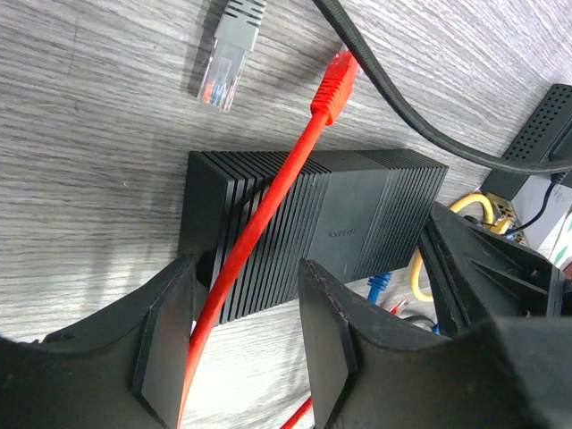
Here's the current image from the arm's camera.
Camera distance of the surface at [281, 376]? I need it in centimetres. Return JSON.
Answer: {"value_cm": 26.6}
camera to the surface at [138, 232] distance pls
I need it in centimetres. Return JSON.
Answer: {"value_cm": 14.4}
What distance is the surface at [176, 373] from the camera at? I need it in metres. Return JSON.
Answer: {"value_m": 0.103}
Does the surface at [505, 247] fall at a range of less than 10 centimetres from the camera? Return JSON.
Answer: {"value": false}
